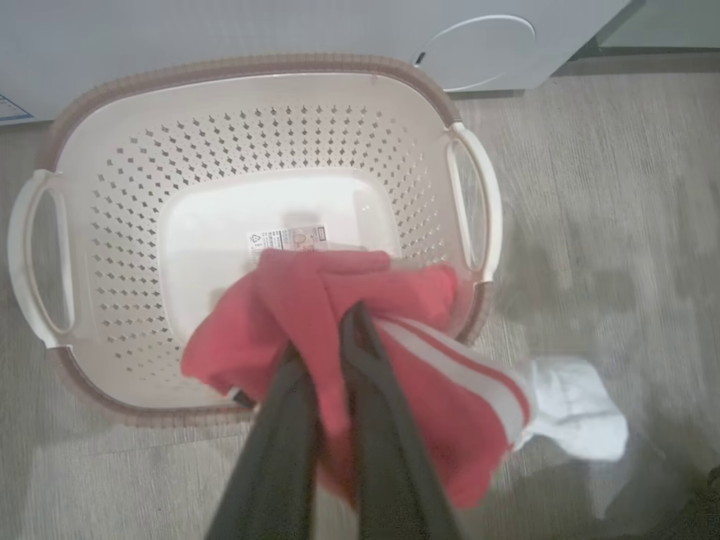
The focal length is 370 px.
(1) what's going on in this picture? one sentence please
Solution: a gripper is holding a red cloth with white stripes over a cream plastic laundry basket on a grey wood-look floor, with a white cloth item off to the right.
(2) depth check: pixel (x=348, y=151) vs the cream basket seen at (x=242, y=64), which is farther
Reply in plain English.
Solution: Pixel (x=348, y=151), by depth.
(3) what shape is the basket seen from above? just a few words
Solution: rectangle with rounded corners
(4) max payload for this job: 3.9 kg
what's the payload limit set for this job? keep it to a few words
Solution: 3.9 kg
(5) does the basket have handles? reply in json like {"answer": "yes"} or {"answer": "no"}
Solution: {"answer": "yes"}
